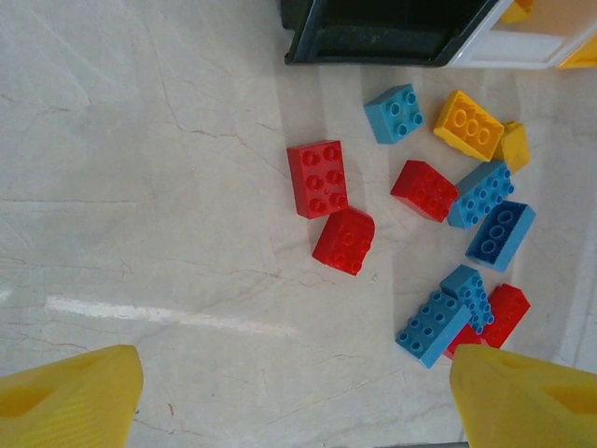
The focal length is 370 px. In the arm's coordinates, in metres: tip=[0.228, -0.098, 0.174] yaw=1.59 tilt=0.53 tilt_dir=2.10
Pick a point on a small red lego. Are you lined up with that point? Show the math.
Small red lego: at (420, 187)
Where the gripper would land: (179, 236)
Error right in the picture ≈ 0.176 m
Error up in the picture ≈ 0.024 m
Picture right, in the arm's axes = (cos(yaw), sin(yaw)) = (cos(1.59), sin(1.59)) = (-0.019, 1.000)
Picture up, in the arm's axes = (-sin(yaw), cos(yaw)) = (-1.000, -0.019)
Move = error right × picture right + error up × picture up = 0.176 × (-0.019, 1.000) + 0.024 × (-1.000, -0.019) = (-0.027, 0.176) m
Goal = tip + move = (0.228, -0.098) + (-0.027, 0.176) = (0.201, 0.078) m
Distance to move = √((-0.027)² + 0.176²) = 0.178 m
Lined up (within 0.02 m)? 0.178 ≥ 0.02, so no
